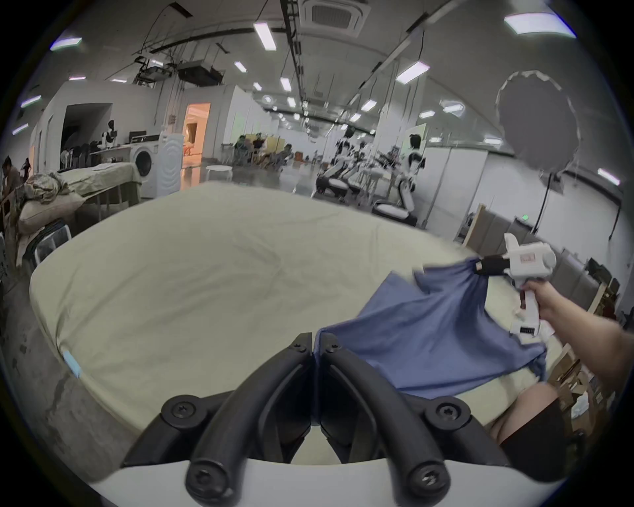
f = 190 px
Estimate depth: the spot at (178, 185). No need to be exact. Use a full sentence. Answer: Seen from the camera, the spot at (178, 185) lies at a depth of 2132 millimeters.
Would you say the spot at (255, 203) or the spot at (453, 237) is farther from the camera? Use a full sentence. Answer: Between the spot at (255, 203) and the spot at (453, 237), the object deeper in the scene is the spot at (453, 237).
How much farther into the scene does the spot at (375, 143) lie than the spot at (178, 281)? No need to be exact. Use a full sentence. Answer: Seen from the camera, the spot at (375, 143) lies further off than the spot at (178, 281) by about 5145 millimeters.
From where this photo was taken, how far away is the spot at (270, 240)? No need to be exact. Use a full sentence. Answer: The spot at (270, 240) has a depth from the camera of 490 millimeters.
Please tell me the depth of the spot at (214, 388) as seen from the camera. No need to be exact. Use a full sentence. Answer: The distance between the lens and the spot at (214, 388) is 152 millimeters.
